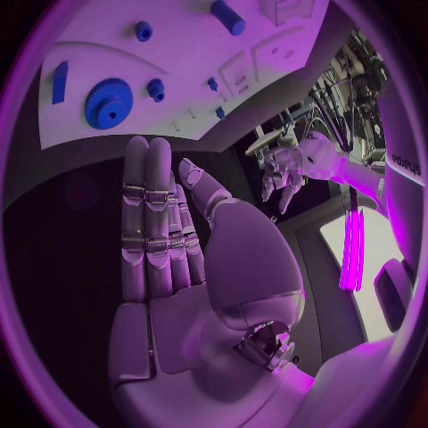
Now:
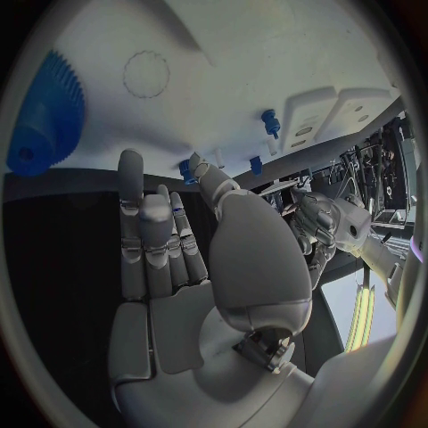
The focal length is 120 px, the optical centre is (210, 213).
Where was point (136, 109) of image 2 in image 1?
[149, 97]
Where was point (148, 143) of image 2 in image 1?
[153, 112]
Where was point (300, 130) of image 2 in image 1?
[236, 81]
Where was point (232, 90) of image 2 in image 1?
[187, 78]
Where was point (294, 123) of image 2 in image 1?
[228, 79]
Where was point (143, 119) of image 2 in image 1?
[152, 101]
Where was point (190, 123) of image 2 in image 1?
[172, 98]
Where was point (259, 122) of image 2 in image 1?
[206, 86]
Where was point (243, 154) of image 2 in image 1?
[209, 108]
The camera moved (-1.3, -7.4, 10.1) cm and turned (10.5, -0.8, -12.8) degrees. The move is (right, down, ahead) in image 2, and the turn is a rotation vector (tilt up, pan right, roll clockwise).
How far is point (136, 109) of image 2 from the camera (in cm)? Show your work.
Same point in image 1: (149, 97)
Lens distortion: too large to triangulate
Estimated depth: about 5.2 cm
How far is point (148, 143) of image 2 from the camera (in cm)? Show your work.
Same point in image 1: (153, 112)
Lens distortion: too large to triangulate
Estimated depth: about 8.4 cm
